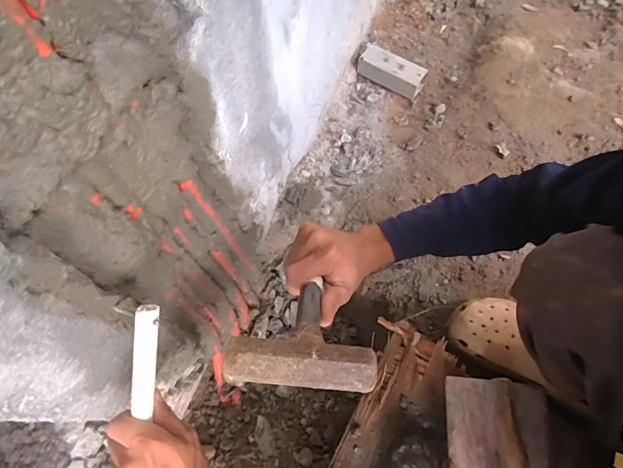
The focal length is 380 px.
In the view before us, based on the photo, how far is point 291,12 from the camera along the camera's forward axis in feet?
1.805

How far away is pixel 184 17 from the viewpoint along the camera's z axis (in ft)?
1.171

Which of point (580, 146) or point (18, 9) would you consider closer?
point (18, 9)

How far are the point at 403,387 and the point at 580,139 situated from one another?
691mm

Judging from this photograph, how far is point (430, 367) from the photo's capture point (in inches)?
24.30

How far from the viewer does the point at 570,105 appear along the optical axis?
2.787ft

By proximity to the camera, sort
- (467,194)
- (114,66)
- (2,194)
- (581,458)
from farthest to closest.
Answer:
(581,458) > (467,194) > (114,66) > (2,194)

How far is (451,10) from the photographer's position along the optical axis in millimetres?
1080

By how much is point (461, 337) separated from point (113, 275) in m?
0.517

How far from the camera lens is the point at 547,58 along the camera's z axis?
0.904 metres

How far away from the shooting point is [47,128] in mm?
288

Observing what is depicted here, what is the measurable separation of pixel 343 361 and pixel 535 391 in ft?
1.469

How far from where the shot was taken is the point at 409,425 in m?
0.594

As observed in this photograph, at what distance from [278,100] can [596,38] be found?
36.14 inches

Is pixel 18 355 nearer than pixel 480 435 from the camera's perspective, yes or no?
Yes

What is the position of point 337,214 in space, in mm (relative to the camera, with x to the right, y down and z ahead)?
(60, -45, 818)

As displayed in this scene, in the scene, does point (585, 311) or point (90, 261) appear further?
point (90, 261)

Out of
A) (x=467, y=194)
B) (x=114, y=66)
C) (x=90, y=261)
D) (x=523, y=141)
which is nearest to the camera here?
(x=114, y=66)

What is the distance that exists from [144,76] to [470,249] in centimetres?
39.7

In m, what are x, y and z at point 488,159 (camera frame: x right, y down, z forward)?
(0.394, -0.167, 0.804)

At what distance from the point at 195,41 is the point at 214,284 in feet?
1.371

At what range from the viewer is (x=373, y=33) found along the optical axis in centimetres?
104.2

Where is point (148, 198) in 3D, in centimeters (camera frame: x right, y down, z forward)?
(-18.6, -4.2, 44.4)
